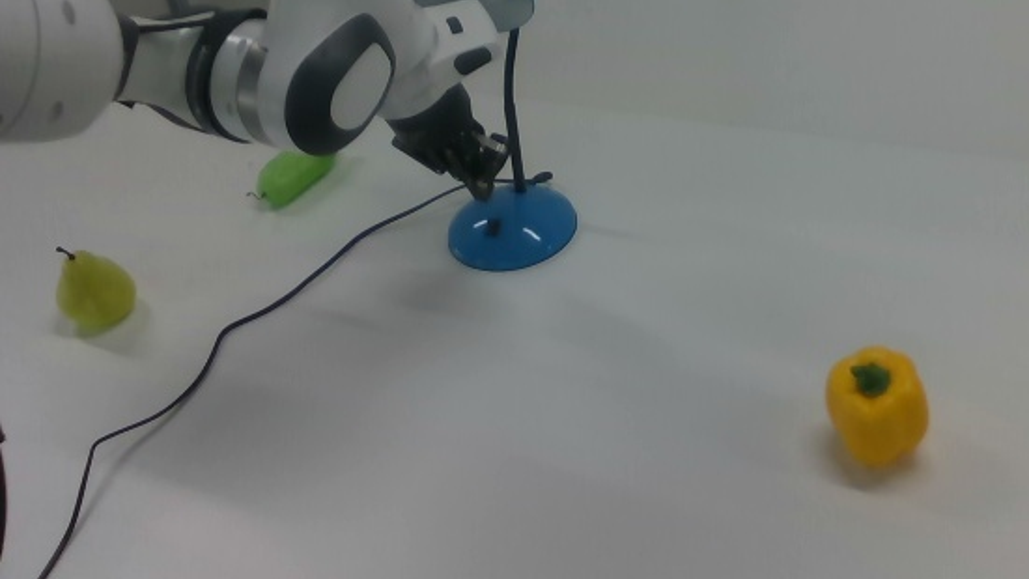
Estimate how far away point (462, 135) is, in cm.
101.4
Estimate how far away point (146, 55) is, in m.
0.82
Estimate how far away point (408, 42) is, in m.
0.91
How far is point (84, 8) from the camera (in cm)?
64.2
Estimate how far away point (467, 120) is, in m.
1.01
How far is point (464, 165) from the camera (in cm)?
105.0
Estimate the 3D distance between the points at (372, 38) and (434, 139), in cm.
16.2
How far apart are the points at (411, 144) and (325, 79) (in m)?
0.19
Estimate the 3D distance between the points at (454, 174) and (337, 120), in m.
0.26
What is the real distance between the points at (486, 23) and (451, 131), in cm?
10.4
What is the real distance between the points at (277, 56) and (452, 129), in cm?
21.0
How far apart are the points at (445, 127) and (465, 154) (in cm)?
5.6
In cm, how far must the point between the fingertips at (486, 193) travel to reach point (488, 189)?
2.4
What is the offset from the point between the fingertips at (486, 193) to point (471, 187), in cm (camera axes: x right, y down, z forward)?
-1.2, -0.6, -2.4
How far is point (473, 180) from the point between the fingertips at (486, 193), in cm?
4.8
